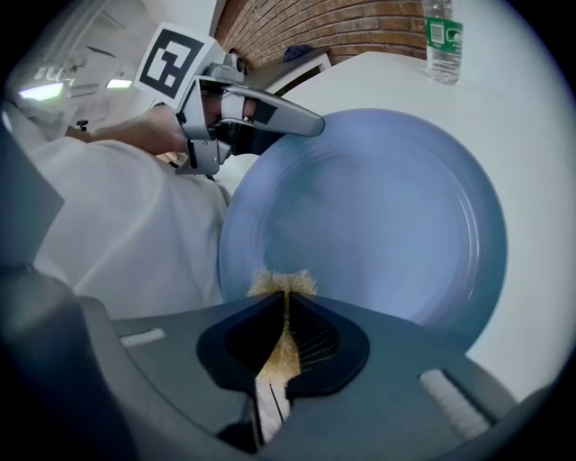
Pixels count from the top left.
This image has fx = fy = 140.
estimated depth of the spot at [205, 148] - 13 centimeters
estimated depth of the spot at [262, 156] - 16 centimeters
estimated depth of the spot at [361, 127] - 11 centimeters
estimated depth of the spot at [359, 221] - 12 centimeters
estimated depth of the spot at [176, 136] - 12 centimeters
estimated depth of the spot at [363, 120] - 11 centimeters
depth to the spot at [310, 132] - 13 centimeters
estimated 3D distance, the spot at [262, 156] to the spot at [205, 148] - 7 centimeters
